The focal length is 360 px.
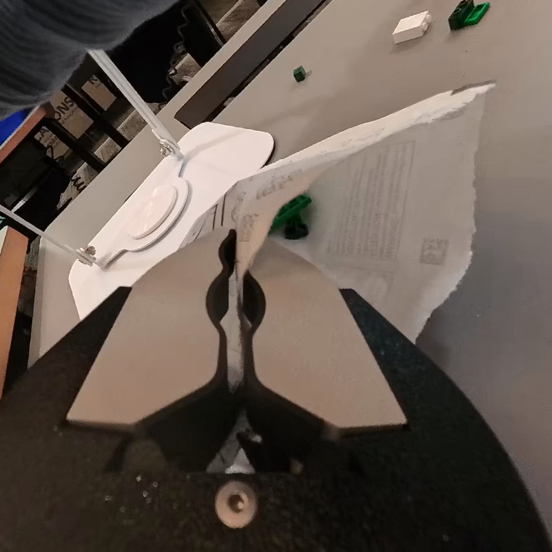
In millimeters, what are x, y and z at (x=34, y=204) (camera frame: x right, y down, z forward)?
(-1349, -405, 1797)

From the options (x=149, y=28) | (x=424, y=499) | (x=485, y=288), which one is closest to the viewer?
(x=424, y=499)

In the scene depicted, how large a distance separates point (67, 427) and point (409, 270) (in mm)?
112

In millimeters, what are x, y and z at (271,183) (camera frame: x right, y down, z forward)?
(-2, -31, 114)

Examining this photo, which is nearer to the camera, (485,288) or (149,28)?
(485,288)

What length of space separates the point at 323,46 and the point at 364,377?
1.143 ft

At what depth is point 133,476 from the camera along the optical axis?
0.053 metres

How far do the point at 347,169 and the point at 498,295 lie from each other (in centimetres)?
7.6

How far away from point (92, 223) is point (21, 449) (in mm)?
413

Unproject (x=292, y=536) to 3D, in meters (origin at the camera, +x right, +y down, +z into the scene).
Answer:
(0.002, 0.034, 0.049)

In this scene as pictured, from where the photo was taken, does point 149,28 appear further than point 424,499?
Yes

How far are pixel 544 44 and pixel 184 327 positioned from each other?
237 mm

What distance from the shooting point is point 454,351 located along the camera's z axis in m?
0.144

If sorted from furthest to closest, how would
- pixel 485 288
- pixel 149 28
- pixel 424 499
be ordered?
1. pixel 149 28
2. pixel 485 288
3. pixel 424 499

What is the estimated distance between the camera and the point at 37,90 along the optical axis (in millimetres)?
122

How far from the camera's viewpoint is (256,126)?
318 mm

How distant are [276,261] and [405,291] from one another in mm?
52

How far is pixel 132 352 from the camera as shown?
0.245 feet

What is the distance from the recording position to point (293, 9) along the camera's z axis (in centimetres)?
41.9

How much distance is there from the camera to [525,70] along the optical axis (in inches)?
7.68

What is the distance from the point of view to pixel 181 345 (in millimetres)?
78

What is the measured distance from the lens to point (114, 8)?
100mm
